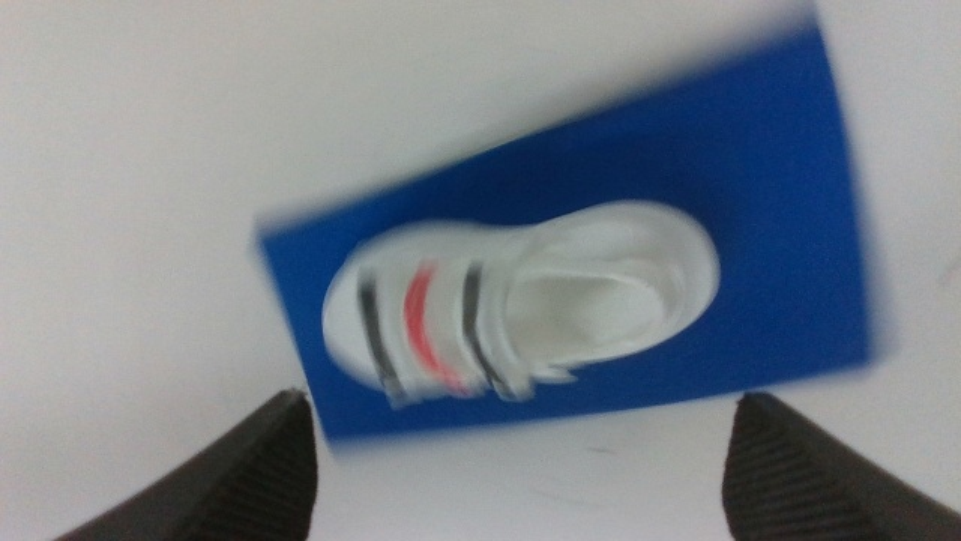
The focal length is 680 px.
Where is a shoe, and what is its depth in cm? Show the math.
Pixel: (517, 317)
Edge pixels: (323, 329), (719, 283)
Apparent size = √((719 - 323)² + (329 - 283)²) = 399 px
True size ≈ 13.5 cm
Distance = focal length · true size / apparent size = 680 · 13.5 / 399 = 23.0 cm
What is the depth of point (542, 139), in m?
0.212
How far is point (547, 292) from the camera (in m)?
0.208
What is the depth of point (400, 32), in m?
0.215
